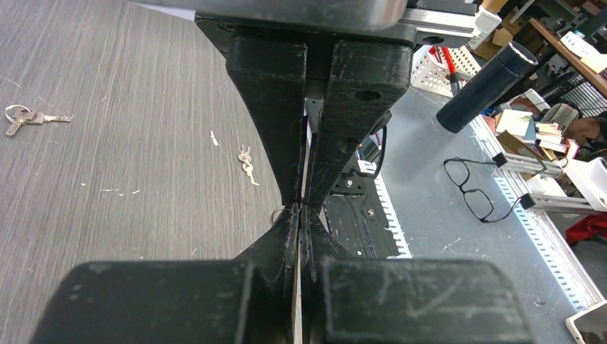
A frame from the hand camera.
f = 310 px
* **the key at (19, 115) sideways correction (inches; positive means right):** -12.2
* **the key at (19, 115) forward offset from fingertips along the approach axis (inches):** 7.3
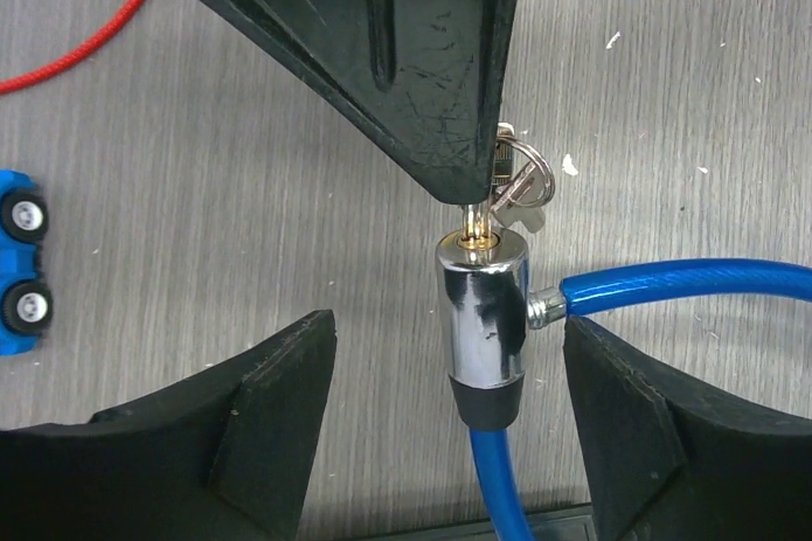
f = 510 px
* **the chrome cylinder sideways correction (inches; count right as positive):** 0.4
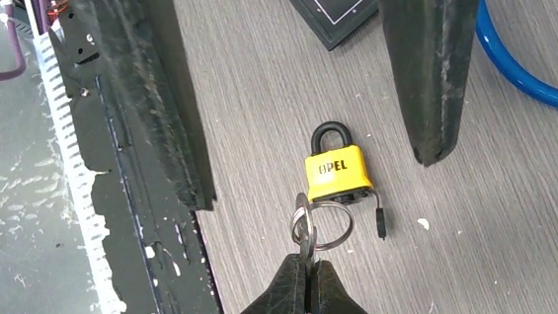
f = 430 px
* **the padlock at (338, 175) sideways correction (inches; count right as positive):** 0.7
